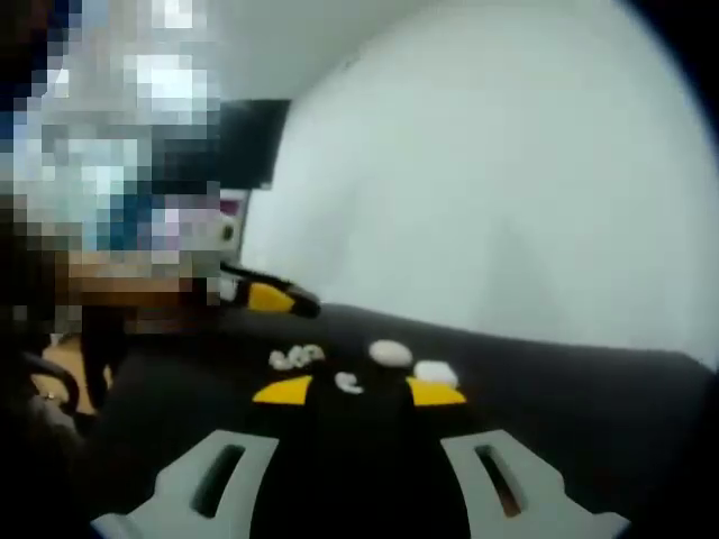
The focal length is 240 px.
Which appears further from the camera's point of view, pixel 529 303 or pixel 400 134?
pixel 400 134

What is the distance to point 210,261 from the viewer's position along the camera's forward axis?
257mm

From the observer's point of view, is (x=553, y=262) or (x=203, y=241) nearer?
(x=203, y=241)

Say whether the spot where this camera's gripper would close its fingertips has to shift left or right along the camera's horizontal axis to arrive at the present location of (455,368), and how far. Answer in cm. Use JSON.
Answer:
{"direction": "right", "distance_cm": 11.8}

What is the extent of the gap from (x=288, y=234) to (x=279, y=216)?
0.233 m

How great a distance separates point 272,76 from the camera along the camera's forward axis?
126.5 cm

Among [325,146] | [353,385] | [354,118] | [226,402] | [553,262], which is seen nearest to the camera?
[226,402]

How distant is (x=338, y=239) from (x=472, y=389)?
87.5cm

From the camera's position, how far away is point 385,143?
842mm

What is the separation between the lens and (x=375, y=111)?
2.937 ft

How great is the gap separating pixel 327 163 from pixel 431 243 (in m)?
0.762

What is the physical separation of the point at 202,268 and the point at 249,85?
1925 millimetres

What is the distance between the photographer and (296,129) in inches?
59.45

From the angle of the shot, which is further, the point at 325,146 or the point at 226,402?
the point at 325,146

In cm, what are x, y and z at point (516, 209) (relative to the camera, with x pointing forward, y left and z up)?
(48.8, -38.9, 15.1)

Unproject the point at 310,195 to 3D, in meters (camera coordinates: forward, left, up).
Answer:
(1.237, 0.268, 0.404)

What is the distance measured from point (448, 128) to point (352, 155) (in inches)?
19.28

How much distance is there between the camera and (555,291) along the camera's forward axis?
15.99 inches

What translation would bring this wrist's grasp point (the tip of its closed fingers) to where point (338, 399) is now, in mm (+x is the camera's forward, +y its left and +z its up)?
(65, 30, -61)

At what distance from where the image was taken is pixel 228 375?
0.199 meters

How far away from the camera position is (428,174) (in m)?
0.693

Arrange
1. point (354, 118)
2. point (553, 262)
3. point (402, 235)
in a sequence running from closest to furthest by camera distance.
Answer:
point (553, 262) → point (402, 235) → point (354, 118)

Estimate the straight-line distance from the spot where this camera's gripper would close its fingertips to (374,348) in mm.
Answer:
186

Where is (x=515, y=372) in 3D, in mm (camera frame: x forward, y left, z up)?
(254, -213, -140)

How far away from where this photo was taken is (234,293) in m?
0.228

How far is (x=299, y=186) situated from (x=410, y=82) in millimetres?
882

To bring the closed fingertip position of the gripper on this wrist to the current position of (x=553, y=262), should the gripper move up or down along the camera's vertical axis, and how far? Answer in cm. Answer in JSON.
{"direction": "up", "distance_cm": 7.4}
